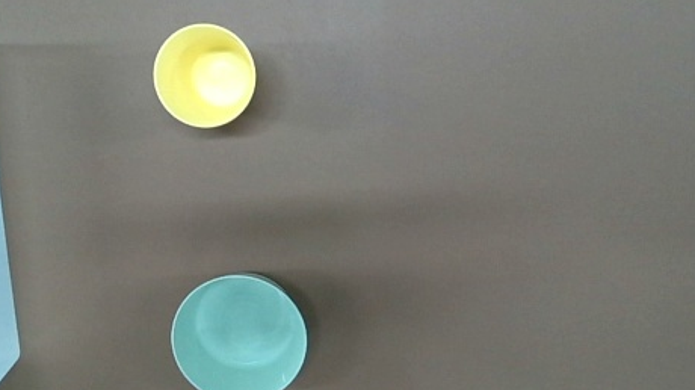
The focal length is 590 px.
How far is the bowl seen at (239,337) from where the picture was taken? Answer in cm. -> 57.1 cm.
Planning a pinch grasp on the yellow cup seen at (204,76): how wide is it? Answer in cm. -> 8.5 cm.
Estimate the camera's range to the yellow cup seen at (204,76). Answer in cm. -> 51.8 cm.
